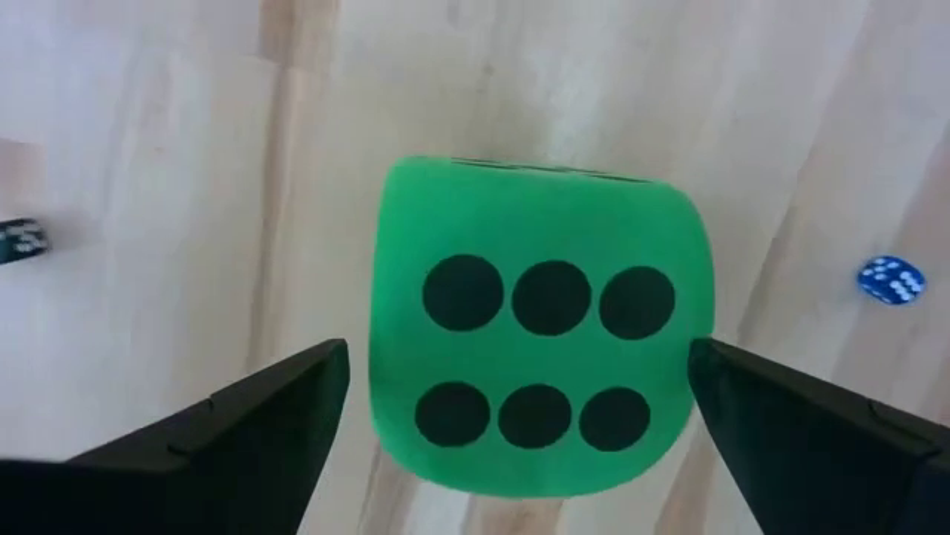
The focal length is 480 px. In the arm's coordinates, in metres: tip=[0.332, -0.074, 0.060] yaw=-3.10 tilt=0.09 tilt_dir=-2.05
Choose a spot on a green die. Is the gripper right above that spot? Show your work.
Green die: pixel (542, 280)
Going straight down, the gripper lands at: (523, 355)
Error right in the image ≈ 0.003 m
Error up in the image ≈ 0.020 m
Image right, in the arm's axes = (cos(yaw), sin(yaw)) = (cos(-3.10), sin(-3.10)) = (-0.999, -0.042)
Image up, in the arm's axes = (-sin(yaw), cos(yaw)) = (0.042, -0.999)
Move = error right · image right + error up · image up = 0.003 · (-0.999, -0.042) + 0.020 · (0.042, -0.999) = (-0.002, -0.020) m
New position = tip + move = (0.332, -0.074) + (-0.002, -0.020) = (0.330, -0.094) m
Length of the move = √((-0.002)² + (-0.020)²) = 0.02010 m
Lined up (within 0.02 m)? 0.02010 ≥ 0.02, so no
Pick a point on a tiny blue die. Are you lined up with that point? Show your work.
Tiny blue die: pixel (892, 281)
Going straight down, the gripper lands at: (523, 355)
Error right in the image ≈ 0.149 m
Error up in the image ≈ -0.004 m
Image right, in the arm's axes = (cos(yaw), sin(yaw)) = (cos(-3.10), sin(-3.10)) = (-0.999, -0.042)
Image up, in the arm's axes = (-sin(yaw), cos(yaw)) = (0.042, -0.999)
Move = error right · image right + error up · image up = 0.149 · (-0.999, -0.042) + (-0.004) · (0.042, -0.999) = (-0.149, -0.002) m
New position = tip + move = (0.332, -0.074) + (-0.149, -0.002) = (0.183, -0.076) m
Length of the move = √((-0.149)² + (-0.002)²) = 0.149 m
Lined up (within 0.02 m)? 0.149 ≥ 0.02, so no
